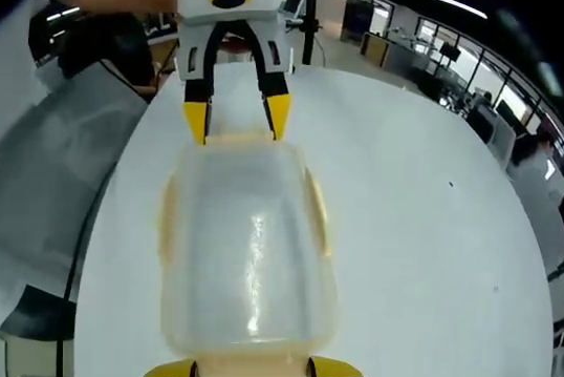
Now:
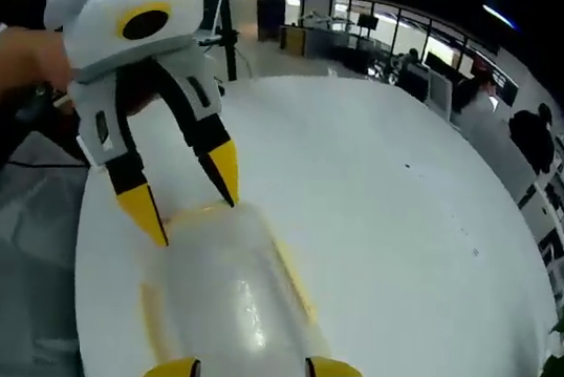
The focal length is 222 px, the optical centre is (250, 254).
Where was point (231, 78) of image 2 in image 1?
[304, 61]
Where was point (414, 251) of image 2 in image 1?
[438, 259]
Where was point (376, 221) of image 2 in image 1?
[409, 217]
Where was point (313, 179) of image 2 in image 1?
[359, 162]
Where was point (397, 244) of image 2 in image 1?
[424, 246]
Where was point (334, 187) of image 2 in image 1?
[377, 175]
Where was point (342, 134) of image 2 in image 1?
[396, 136]
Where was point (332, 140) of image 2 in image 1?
[386, 137]
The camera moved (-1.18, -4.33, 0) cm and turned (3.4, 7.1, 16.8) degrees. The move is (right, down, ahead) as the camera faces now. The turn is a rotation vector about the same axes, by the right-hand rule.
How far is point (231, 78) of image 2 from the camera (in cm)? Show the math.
In image 1: (304, 61)
Lens distortion: too large to triangulate
Estimated depth ≈ 69.5 cm
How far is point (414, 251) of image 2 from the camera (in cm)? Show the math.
In image 1: (438, 259)
Lens distortion: too large to triangulate
Estimated depth ≈ 24.5 cm
